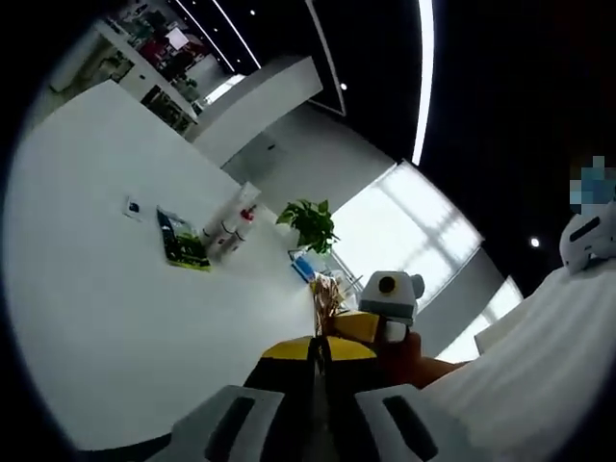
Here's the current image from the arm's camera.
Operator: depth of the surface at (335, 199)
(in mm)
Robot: 2782 mm
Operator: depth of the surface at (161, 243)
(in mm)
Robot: 286 mm
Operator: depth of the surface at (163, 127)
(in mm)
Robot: 614 mm
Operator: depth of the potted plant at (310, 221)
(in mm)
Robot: 1193 mm
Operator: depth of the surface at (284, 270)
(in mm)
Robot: 850 mm
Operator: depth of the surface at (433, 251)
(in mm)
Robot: 2354 mm
